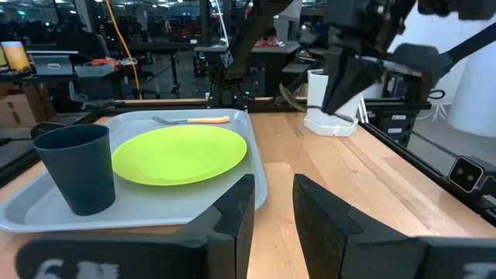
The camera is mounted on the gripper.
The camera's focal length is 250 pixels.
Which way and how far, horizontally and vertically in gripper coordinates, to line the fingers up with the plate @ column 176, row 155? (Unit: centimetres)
left: 15.5 and down: 13.6
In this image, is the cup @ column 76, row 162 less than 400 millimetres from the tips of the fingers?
yes
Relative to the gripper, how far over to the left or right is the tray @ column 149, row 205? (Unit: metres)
left: 0.154
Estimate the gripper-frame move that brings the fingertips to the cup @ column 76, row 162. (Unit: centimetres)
left: 21.7, down: 6.8 and forward: 17.2
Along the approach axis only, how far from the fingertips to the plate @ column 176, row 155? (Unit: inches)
13.9
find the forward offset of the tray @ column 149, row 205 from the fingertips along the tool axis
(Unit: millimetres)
205
